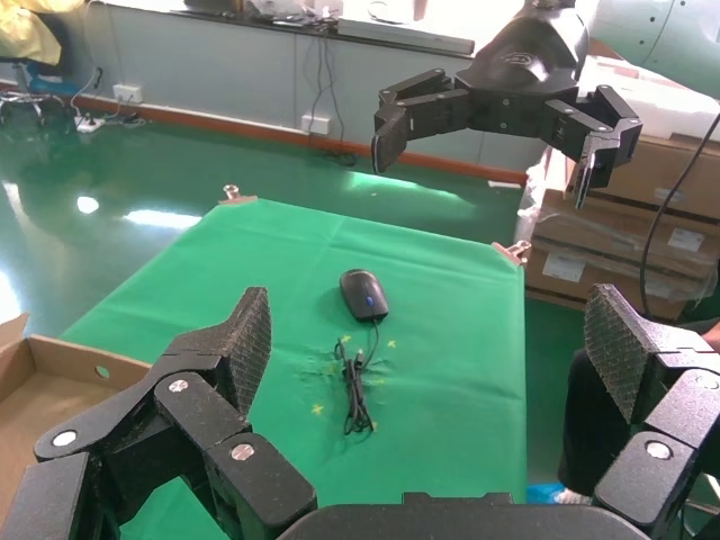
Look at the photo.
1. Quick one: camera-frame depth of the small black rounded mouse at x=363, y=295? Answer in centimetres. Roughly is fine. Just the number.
72
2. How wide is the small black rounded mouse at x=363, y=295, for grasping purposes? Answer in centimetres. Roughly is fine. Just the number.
6
